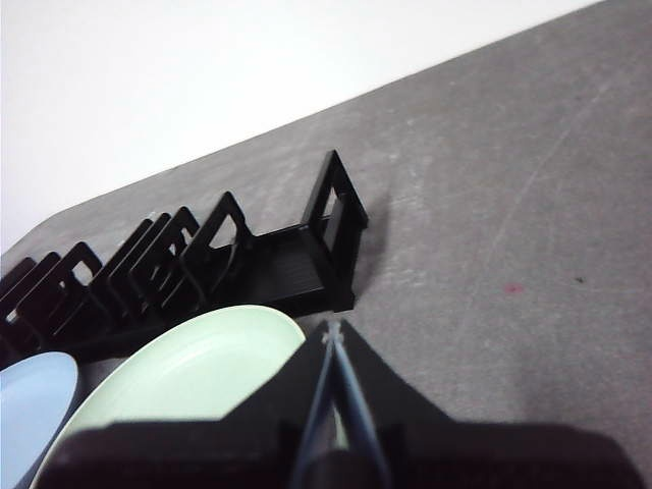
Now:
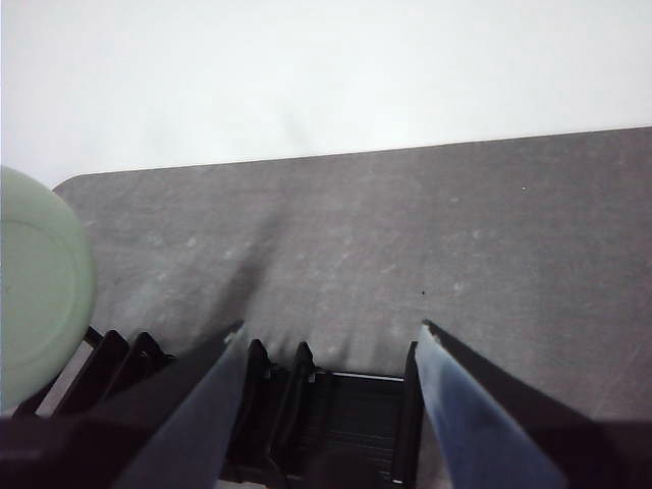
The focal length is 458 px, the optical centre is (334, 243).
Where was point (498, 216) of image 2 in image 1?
[428, 105]
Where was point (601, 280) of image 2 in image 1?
[524, 105]
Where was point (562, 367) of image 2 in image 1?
[492, 165]
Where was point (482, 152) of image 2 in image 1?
[413, 79]
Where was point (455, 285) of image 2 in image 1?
[390, 156]
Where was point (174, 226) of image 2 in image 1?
[136, 210]
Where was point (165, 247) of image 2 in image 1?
[126, 224]
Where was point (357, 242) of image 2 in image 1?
[301, 164]
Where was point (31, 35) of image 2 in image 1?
[3, 72]
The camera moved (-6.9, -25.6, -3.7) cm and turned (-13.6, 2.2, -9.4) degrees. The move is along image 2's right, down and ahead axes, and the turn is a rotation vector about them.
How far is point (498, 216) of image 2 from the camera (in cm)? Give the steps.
Match in image 1: (428, 105)
Lens distortion: small
Without the rotation = (428, 105) rotated by (13.6, -2.2, 9.4) degrees = (451, -5)
Parallax in y = -5 - 216 = -221 px
Pixels from centre = -5 - 243 = -248 px
Depth = (focal length × move down - pixels from centre × move ahead) / parallax = (458 × (-25.6) - (-248) × (-3.7)) / (-221) = (-11724.8 - 917.6) / (-221) = -12642.4 / (-221) = 57.2 cm
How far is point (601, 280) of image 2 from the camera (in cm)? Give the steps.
Match in image 1: (524, 105)
Lens distortion: small
Without the rotation = (524, 105) rotated by (13.6, -2.2, 9.4) degrees = (552, 15)
Parallax in y = 15 - 280 = -265 px
Pixels from centre = 15 - 243 = -228 px
Depth = (focal length × move down - pixels from centre × move ahead) / parallax = (458 × (-25.6) - (-228) × (-3.7)) / (-265) = (-11724.8 - 843.6) / (-265) = -12568.4 / (-265) = 47.4 cm
